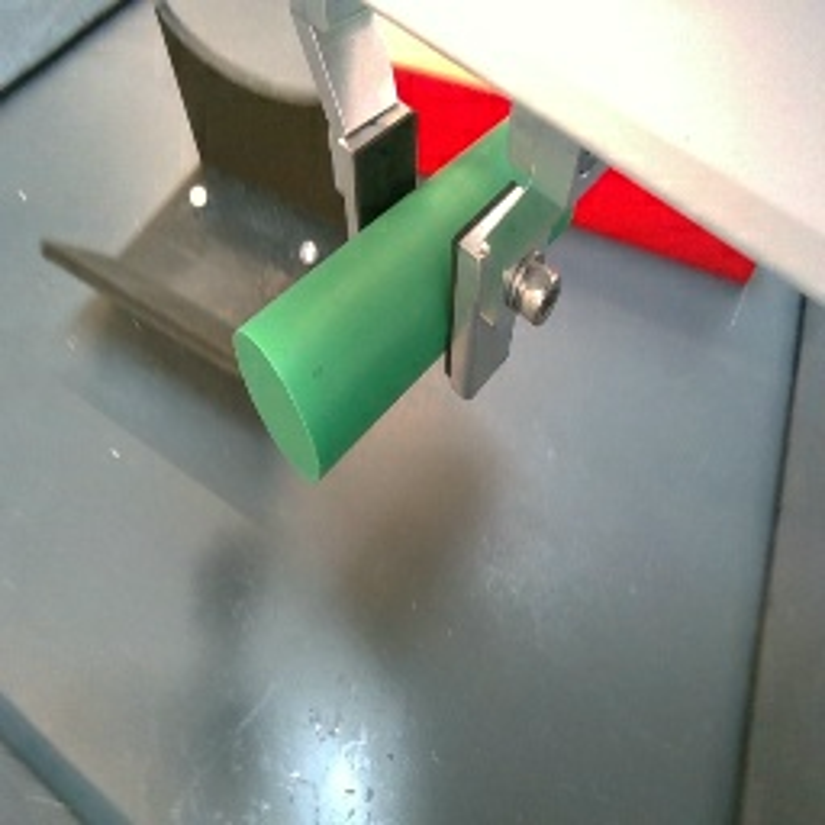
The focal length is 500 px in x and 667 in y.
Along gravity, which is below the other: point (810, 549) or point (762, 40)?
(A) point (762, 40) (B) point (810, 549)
B
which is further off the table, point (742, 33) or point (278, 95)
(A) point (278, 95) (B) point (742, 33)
B
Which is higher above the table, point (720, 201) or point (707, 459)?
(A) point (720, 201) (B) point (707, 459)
A
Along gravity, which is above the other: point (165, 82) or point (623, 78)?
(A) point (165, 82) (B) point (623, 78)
B
